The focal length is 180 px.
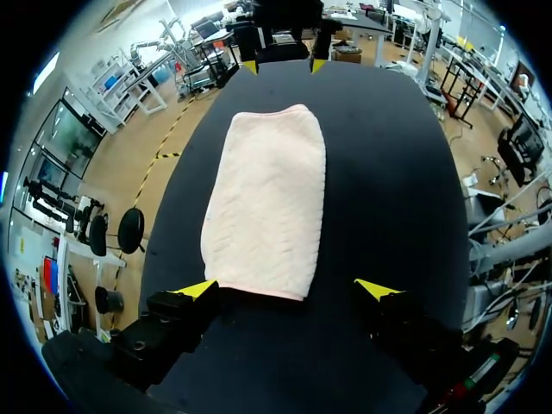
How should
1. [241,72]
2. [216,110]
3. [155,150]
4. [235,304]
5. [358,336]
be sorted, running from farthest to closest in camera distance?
1. [155,150]
2. [241,72]
3. [216,110]
4. [235,304]
5. [358,336]

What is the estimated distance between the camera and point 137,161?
1.599 m

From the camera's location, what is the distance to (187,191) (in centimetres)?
35.0

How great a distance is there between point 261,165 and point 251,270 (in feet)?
0.588

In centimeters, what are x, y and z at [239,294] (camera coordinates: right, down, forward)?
(-6.9, 12.6, 26.0)

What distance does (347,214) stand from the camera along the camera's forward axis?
0.914 feet

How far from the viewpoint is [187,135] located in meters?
1.543

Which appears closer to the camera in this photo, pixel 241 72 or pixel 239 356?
pixel 239 356

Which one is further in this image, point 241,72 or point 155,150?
point 155,150

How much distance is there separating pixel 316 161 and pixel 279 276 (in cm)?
19.5

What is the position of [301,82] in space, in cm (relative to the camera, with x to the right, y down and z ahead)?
(5.3, -38.6, 43.4)

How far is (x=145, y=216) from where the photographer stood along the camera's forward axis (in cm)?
129.0

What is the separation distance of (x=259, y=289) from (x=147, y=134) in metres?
2.615

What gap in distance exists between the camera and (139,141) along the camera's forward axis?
68.89 inches

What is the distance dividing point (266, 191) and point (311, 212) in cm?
8.2

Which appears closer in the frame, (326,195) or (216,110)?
(326,195)

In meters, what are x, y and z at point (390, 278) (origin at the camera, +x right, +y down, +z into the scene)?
(0.162, 0.098, 0.231)

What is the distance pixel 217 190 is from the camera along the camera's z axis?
1.044 feet

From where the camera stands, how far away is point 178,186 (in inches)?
14.17

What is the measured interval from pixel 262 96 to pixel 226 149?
23.0cm

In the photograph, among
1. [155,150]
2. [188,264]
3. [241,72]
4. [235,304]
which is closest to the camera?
[235,304]

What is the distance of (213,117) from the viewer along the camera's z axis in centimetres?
43.1

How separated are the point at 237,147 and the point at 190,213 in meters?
0.159
